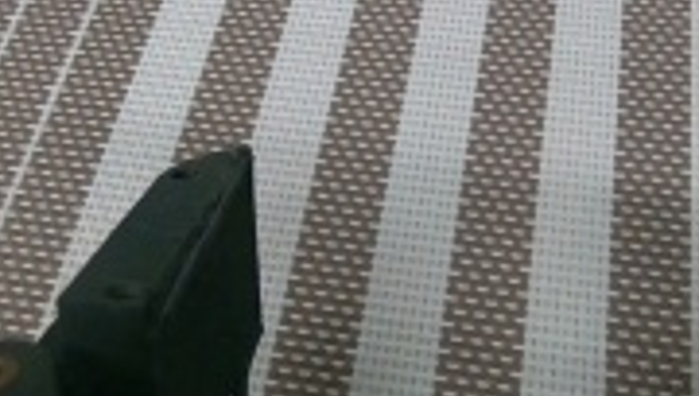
Compare the depth of the point at (x=87, y=382) and the point at (x=464, y=199). Which is farther?
(A) the point at (x=464, y=199) (B) the point at (x=87, y=382)
(A) the point at (x=464, y=199)
What's the depth to the point at (x=231, y=285)?
(A) 146mm (B) 85mm
(B) 85mm
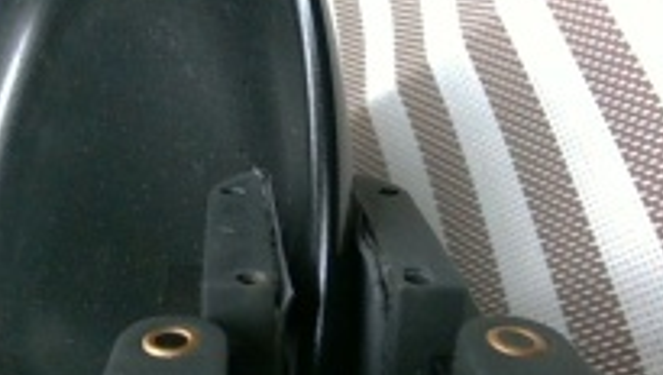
Compare the depth of the point at (x=130, y=147) and the point at (x=389, y=360). Which is farther?
(A) the point at (x=389, y=360) (B) the point at (x=130, y=147)
(B) the point at (x=130, y=147)
What's the depth to the point at (x=412, y=4)?
(A) 616mm (B) 1006mm (C) 231mm (D) 378mm
(C) 231mm
